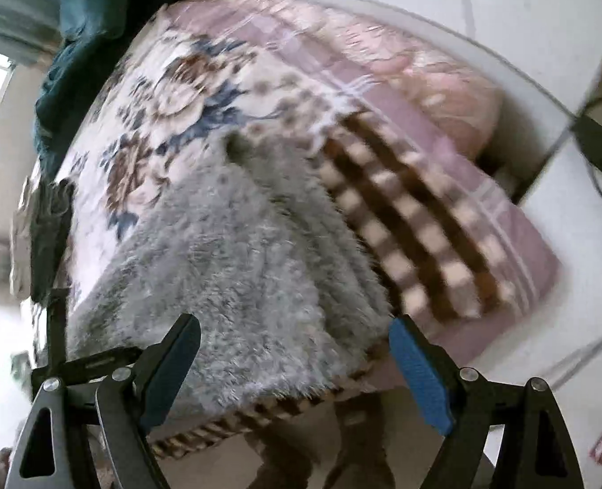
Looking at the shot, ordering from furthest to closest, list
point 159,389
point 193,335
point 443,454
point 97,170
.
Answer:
point 97,170 → point 193,335 → point 159,389 → point 443,454

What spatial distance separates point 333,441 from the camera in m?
0.66

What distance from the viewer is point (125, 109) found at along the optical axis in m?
0.43

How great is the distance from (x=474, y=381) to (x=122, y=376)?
0.11 metres

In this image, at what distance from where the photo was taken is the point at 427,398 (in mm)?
74

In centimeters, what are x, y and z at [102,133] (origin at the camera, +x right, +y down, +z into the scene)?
(-45.4, -25.5, 46.9)

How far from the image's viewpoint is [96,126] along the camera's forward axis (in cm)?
50.3

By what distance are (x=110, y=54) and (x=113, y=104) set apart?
324 millimetres

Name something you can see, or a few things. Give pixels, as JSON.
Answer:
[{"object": "brown-checked pink cover", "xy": [420, 208]}, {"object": "floral blanket", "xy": [181, 88]}, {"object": "pants", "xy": [233, 269]}]

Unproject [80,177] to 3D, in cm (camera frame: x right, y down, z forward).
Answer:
(-54.3, -16.5, 49.8)

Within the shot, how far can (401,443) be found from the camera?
1.870ft

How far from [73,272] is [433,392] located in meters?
0.65

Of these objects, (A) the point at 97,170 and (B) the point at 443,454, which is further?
(A) the point at 97,170

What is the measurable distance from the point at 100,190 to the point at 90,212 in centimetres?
5.2

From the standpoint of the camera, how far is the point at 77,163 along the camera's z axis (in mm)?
533

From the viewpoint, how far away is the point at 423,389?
0.255 ft

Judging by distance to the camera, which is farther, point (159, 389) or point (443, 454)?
point (159, 389)

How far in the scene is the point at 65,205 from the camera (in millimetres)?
502
